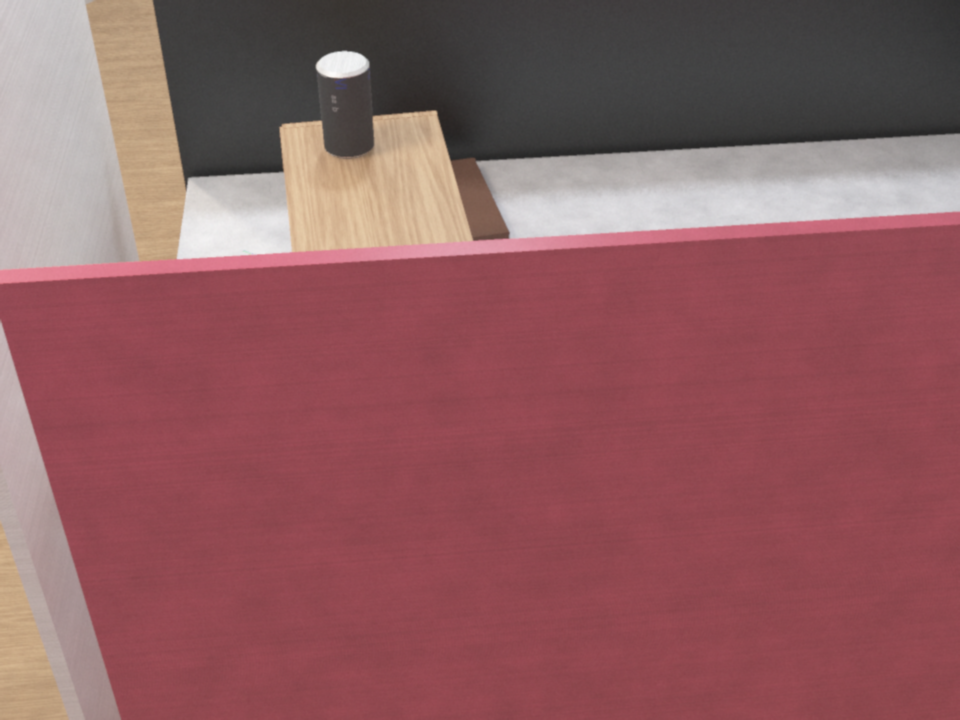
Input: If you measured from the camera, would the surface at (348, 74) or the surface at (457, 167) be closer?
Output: surface at (348, 74)
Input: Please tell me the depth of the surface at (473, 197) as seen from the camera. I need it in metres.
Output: 2.12
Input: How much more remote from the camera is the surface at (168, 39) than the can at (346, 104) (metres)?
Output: 0.43
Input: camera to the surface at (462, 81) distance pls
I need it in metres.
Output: 2.17
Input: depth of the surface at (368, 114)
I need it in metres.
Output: 1.68
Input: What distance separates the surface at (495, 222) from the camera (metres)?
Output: 2.06
